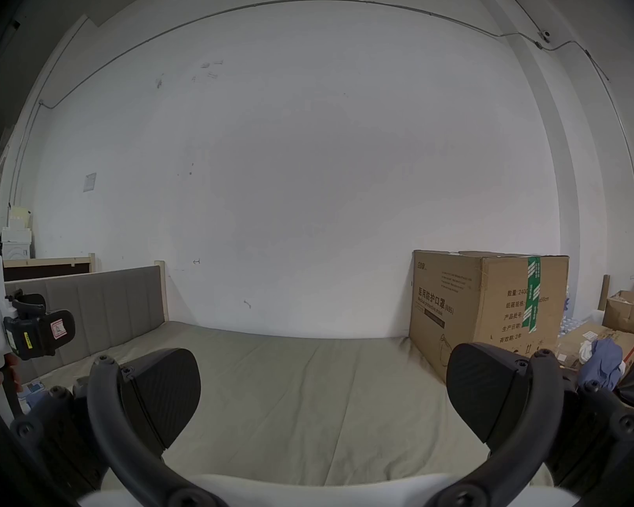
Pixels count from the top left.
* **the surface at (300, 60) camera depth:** 1.125 meters.
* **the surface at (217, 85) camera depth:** 1.164 meters.
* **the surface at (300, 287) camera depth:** 1.196 meters.
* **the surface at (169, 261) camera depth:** 1.233 meters.
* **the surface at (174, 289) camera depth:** 1.238 meters.
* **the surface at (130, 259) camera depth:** 1.253 meters.
